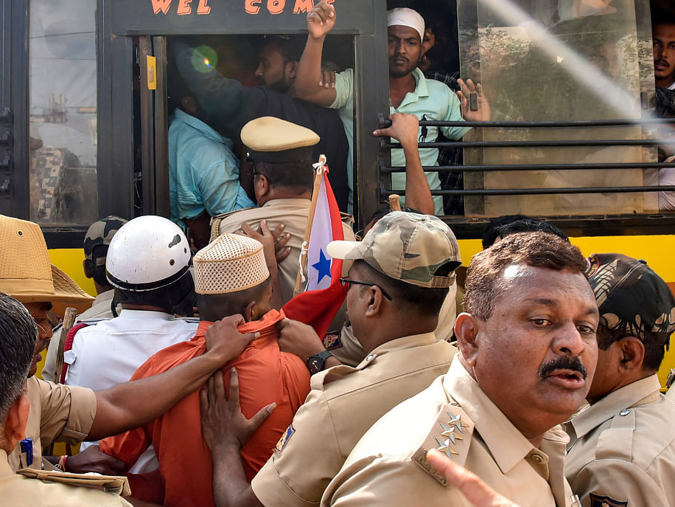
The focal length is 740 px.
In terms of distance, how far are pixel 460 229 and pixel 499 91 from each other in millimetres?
816

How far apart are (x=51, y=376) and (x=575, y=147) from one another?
297cm

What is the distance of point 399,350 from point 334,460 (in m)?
0.39

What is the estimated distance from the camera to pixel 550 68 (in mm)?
4190

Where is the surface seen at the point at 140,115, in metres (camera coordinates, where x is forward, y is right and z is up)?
(3.95, -1.05, 0.73)

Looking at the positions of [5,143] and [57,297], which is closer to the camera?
[57,297]

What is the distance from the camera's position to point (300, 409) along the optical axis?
204cm

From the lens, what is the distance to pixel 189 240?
4461 mm

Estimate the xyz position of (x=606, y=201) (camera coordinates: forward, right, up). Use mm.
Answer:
(4148, 1503, 288)

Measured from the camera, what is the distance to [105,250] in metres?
3.52

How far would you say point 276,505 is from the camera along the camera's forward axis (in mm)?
1906

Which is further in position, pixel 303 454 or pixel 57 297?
pixel 57 297

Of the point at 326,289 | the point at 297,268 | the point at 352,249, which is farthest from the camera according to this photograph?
the point at 297,268

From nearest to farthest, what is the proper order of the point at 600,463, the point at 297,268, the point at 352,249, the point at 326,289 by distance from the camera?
the point at 600,463, the point at 352,249, the point at 326,289, the point at 297,268

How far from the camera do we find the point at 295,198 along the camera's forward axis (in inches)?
151

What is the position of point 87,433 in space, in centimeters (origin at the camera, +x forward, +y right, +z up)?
(218, -73, -53)

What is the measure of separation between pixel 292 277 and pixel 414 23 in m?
1.75

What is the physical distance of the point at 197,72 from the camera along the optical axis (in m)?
4.46

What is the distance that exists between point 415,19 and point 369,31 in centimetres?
53

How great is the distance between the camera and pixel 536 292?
164 centimetres

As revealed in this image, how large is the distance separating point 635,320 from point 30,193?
10.1 feet

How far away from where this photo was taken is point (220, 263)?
253cm
